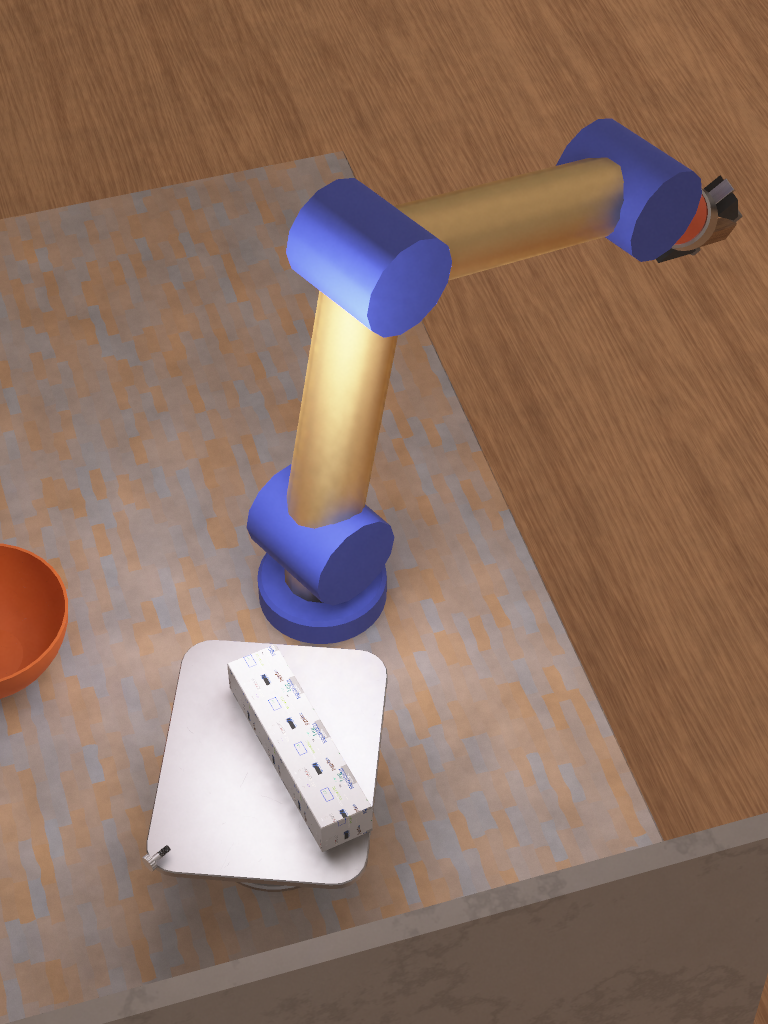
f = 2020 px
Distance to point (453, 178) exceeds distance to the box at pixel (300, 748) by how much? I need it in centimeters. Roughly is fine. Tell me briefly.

Just about 206 cm.

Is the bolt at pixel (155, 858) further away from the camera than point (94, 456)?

No

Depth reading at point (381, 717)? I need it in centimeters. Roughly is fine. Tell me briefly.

176 cm from the camera.

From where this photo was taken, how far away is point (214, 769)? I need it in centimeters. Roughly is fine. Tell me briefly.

Roughly 173 cm from the viewpoint.

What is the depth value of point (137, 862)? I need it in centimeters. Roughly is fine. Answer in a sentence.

Its depth is about 181 cm.

